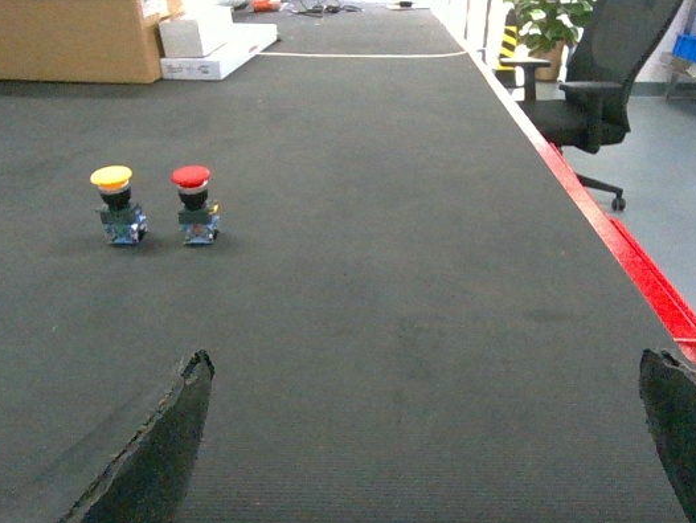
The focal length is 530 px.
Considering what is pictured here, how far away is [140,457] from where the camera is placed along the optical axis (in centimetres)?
7.7

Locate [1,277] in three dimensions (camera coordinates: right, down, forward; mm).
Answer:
(-332, 15, 528)

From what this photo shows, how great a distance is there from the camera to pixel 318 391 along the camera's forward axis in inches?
15.48

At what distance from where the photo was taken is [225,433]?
0.365 m

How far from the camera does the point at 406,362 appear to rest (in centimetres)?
41.7

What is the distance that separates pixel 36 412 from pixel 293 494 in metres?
0.195

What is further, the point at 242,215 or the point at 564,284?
the point at 242,215

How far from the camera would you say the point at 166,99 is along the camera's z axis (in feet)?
3.514

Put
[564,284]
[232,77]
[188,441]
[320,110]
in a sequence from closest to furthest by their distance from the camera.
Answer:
[188,441]
[564,284]
[320,110]
[232,77]

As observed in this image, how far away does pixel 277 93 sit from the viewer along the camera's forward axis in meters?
1.112

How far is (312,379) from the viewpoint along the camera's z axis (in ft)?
1.324

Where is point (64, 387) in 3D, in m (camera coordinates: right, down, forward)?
(-0.208, 0.092, 0.403)

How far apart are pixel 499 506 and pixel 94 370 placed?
308mm

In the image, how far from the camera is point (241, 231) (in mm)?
602

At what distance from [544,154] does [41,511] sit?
842 mm

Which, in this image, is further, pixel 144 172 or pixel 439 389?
pixel 144 172

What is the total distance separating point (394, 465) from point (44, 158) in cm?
72.9
